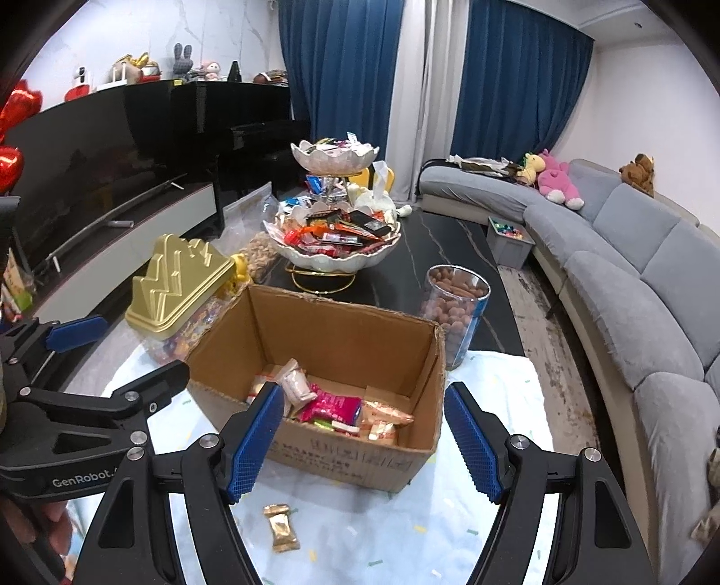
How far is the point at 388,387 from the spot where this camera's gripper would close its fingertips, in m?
0.254

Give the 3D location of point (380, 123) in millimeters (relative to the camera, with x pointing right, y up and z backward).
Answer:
(146, 1631, -2040)

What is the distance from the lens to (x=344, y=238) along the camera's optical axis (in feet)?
1.674

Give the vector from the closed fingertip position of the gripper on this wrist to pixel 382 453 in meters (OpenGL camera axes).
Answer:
(0.012, -0.072, -0.060)

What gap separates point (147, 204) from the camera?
1.145 m

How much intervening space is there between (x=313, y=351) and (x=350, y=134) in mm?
591

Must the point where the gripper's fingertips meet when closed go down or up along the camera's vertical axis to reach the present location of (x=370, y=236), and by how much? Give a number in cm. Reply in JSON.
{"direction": "up", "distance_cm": 17.7}

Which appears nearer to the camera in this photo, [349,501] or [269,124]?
[349,501]

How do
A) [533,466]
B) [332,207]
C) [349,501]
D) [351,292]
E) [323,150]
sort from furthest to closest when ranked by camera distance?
[332,207] → [351,292] → [323,150] → [349,501] → [533,466]

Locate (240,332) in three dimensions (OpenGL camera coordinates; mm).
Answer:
(-152, -28, -315)

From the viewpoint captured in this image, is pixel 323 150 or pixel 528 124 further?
pixel 528 124

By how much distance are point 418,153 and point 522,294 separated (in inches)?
62.18

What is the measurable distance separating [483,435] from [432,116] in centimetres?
268.6

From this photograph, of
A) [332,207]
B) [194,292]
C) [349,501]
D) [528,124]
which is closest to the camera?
[349,501]

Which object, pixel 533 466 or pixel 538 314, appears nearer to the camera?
pixel 533 466

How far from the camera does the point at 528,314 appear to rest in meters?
1.226

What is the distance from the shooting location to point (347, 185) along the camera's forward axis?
941 mm

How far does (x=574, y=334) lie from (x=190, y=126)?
2.545 m

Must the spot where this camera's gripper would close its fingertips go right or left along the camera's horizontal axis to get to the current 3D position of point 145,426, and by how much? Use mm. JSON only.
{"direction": "left", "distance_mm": 87}

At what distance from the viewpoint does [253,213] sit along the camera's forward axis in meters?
0.582

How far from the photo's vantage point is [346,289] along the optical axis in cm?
58.6

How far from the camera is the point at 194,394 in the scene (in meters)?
0.220

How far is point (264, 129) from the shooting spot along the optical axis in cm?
156.0

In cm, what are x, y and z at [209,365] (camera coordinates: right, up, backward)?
(-16.5, -5.9, -25.7)

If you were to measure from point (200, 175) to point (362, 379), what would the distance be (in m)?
1.820

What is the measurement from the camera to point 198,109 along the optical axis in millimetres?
1164

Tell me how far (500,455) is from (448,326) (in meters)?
0.320
